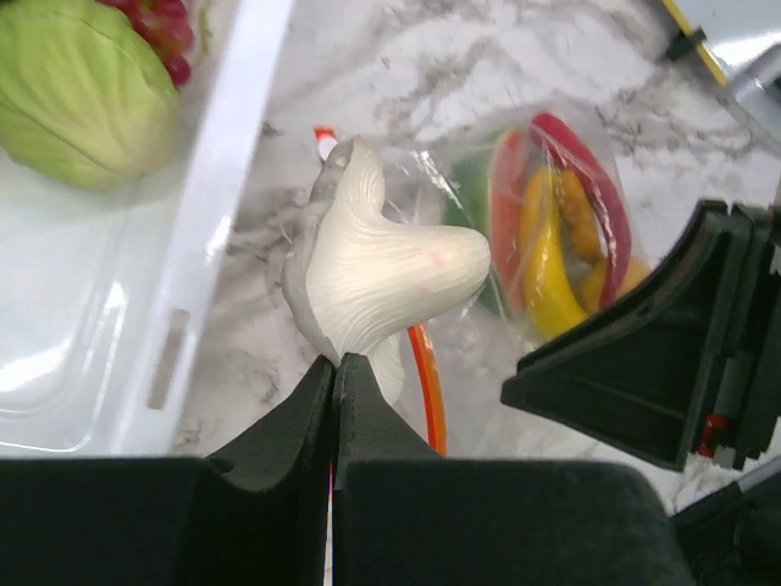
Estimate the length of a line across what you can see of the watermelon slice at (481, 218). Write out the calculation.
Actual size ≈ 5.5 cm
Opposite edges: (444, 217), (519, 220)
Size in the image = sqrt((519 - 444)^2 + (220 - 217)^2) = 75 px
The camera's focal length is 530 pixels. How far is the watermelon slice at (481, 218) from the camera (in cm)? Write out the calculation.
Depth = focal length * actual size / size in the image = 530 * 5.5 / 75 = 38.9 cm
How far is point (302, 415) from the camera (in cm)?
9.7
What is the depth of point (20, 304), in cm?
31.0
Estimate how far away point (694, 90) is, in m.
0.502
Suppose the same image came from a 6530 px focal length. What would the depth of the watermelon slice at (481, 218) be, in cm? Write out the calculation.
Depth = focal length * actual size / size in the image = 6530 * 5.5 / 75 = 478.9 cm
